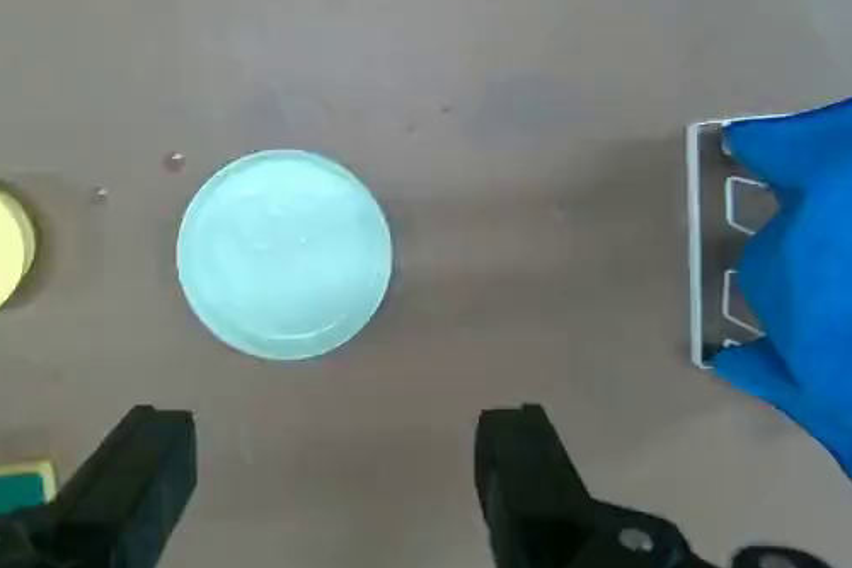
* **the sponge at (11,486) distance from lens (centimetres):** 58.5
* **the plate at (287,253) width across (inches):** 7.3
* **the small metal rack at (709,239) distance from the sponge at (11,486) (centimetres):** 66.7
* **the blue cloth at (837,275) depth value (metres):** 0.440
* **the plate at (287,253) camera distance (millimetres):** 584
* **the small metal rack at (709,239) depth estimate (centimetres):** 59.4
